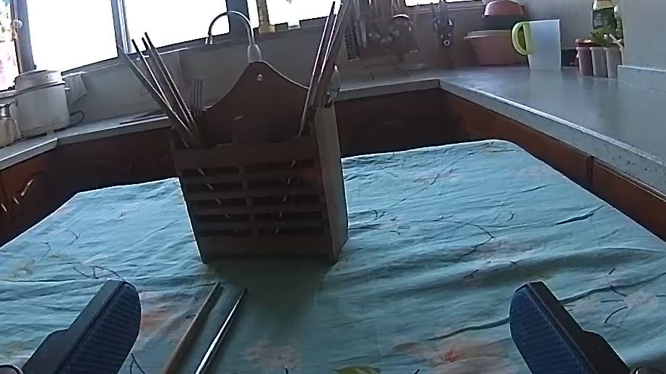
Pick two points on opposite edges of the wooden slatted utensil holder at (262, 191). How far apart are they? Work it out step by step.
Real size ≈ 18.7 cm
Opposite edges: (247, 65), (267, 256)
Size in pixels = sqrt((267 - 247)^2 + (256 - 65)^2) = 192 px
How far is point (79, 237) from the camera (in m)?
0.533
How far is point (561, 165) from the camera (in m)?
0.578
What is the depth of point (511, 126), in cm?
77.7
